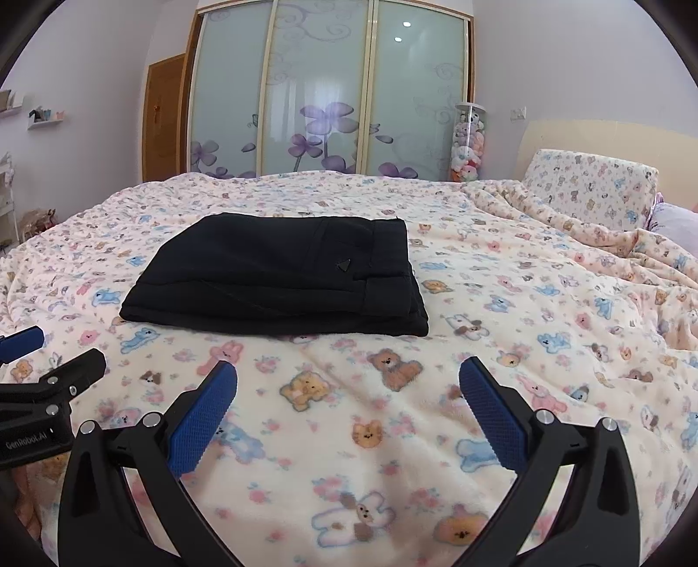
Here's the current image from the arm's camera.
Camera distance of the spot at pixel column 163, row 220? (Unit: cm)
52.8 cm
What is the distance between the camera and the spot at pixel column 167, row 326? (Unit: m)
0.220 m
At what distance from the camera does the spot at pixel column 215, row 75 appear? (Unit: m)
1.596 m
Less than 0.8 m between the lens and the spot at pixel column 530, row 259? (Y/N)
Y
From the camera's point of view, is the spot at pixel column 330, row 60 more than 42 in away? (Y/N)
Y
